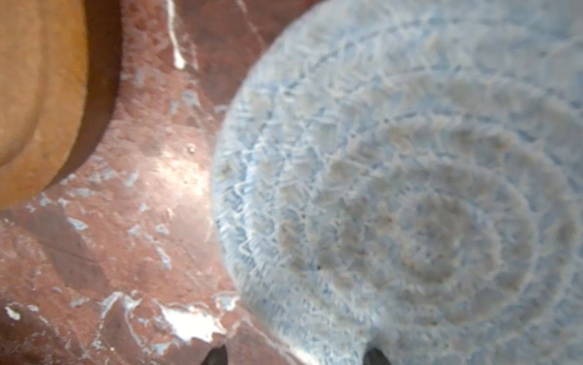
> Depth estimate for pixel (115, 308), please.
122mm.
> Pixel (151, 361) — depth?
129mm.
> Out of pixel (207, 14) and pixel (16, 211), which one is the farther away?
Pixel (16, 211).
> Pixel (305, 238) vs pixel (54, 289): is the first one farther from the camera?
No.
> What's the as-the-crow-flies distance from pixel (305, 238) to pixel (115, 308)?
79mm.
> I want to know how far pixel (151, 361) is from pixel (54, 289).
42mm.
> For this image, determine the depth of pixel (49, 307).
130mm.
